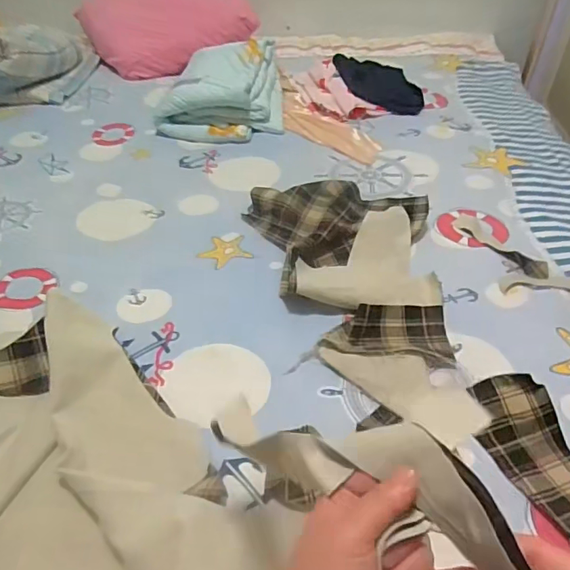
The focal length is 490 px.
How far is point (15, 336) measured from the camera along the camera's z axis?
755mm

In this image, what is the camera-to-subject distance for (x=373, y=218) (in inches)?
36.48

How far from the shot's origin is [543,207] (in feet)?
3.37

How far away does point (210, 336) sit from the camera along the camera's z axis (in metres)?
0.77

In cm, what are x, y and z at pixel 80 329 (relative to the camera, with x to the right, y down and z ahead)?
(-29.6, 6.4, 71.1)

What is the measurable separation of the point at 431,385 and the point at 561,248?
430 millimetres

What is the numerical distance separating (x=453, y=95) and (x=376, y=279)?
2.775ft

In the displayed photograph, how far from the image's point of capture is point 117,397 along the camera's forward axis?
671 millimetres

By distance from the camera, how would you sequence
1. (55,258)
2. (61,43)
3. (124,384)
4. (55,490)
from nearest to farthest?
(55,490) < (124,384) < (55,258) < (61,43)

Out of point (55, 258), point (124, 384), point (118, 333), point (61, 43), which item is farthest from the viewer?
point (61, 43)

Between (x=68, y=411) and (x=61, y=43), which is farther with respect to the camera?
(x=61, y=43)

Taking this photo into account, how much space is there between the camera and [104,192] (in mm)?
1052

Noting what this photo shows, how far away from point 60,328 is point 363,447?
547 mm

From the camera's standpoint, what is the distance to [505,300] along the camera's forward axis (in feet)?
2.69

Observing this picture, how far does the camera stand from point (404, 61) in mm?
1582

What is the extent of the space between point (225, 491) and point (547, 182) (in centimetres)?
96.5

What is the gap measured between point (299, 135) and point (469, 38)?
0.91m

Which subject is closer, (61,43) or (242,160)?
(242,160)

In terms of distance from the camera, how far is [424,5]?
1.83 m

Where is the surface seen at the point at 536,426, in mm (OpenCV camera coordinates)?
(320, 180, 624)

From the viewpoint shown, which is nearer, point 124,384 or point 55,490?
point 55,490

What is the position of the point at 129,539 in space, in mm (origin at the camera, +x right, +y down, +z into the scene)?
(-164, 269, 518)

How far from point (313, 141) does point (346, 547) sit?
1.08 m
